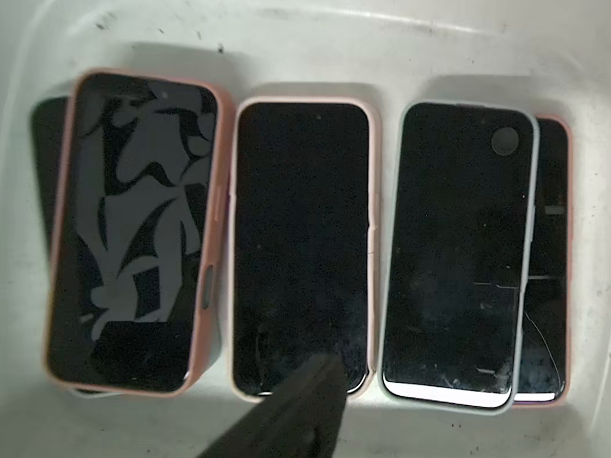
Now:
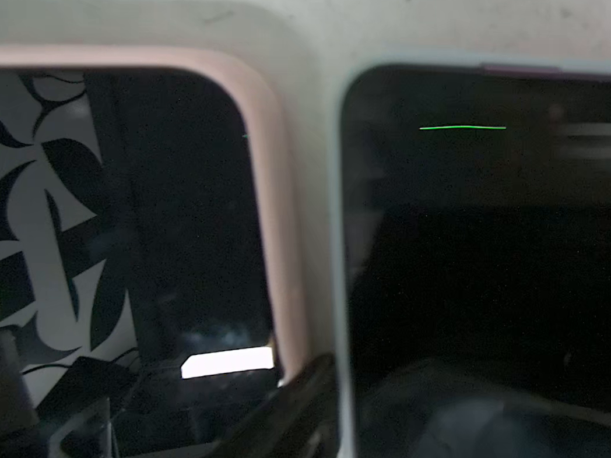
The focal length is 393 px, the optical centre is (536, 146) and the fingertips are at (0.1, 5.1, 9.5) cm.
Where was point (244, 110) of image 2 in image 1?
[368, 118]
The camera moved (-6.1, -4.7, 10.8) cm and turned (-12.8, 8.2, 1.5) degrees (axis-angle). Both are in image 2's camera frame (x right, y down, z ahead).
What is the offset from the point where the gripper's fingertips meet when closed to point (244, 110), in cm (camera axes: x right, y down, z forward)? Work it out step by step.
In image 1: (368, 118)
Lens distortion: small
Corrected for the turn = (368, 118) rotated by (12.8, -8.2, -1.5) degrees = (285, 27)
Disparity in y = 27 − 110 = -83 px
Pixels from centre = 27 − 146 = -119 px
Depth = (focal length × move down − pixels from centre × move ahead) / disparity = (393 × (-4.7) − (-119) × 10.8) / (-83) = (-1847.1 − (-1285.2)) / (-83) = -561.9 / (-83) = 6.8 cm
Right of the camera = (x − centre x) × depth / focal length = (244 − 536) × 6.8 / 393 = -5.1 cm
Down from the camera = (y − centre y) × depth / focal length = (110 − 146) × 6.8 / 393 = -0.6 cm
Offset = (right, down, depth) − fingertips = (-5.1, -0.6, 6.8) − (0.1, 5.1, 9.5) = (-5.2, -5.7, -2.7) cm
If I closed now, would that point be between the fingertips? no
